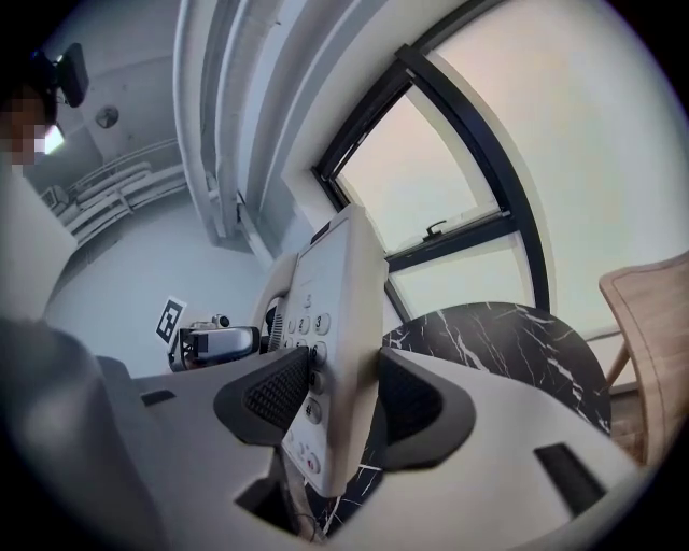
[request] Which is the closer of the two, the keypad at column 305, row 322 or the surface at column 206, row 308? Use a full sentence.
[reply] Between the keypad at column 305, row 322 and the surface at column 206, row 308, the one closer to the camera is the keypad at column 305, row 322.
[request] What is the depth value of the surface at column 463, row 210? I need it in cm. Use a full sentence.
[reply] The estimated depth of the surface at column 463, row 210 from the camera is 68.4 cm.
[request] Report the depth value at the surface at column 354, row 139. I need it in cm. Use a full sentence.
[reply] From the lens, the surface at column 354, row 139 is about 78.8 cm away.
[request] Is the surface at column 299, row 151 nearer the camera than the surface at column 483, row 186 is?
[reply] nope
